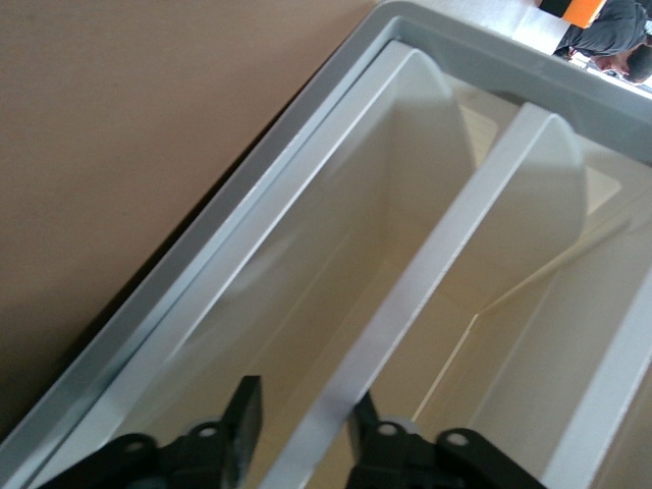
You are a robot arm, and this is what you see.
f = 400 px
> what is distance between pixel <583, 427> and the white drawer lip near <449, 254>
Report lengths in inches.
2.8 inches.
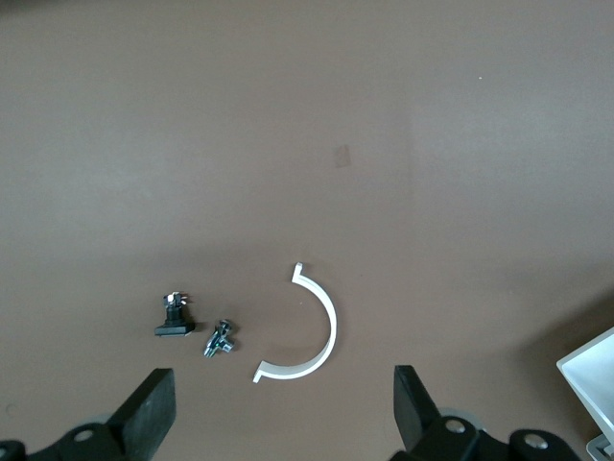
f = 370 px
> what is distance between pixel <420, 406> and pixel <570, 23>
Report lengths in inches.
23.0 inches.
